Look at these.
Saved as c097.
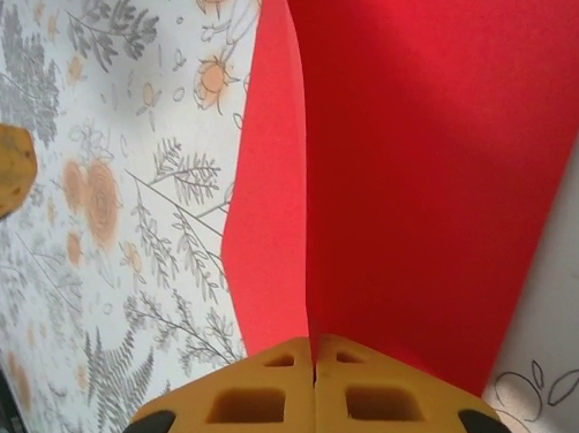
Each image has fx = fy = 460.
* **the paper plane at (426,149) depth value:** 94 mm.
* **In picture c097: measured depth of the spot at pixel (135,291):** 222 mm.
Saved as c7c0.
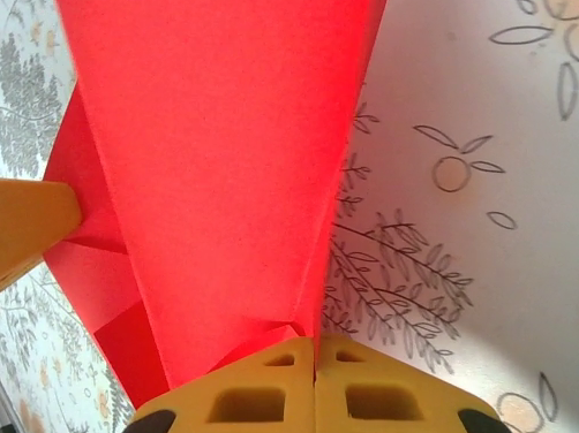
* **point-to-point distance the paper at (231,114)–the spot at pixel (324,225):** 37 mm.
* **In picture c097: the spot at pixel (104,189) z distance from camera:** 238 mm.
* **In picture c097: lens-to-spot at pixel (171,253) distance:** 192 mm.
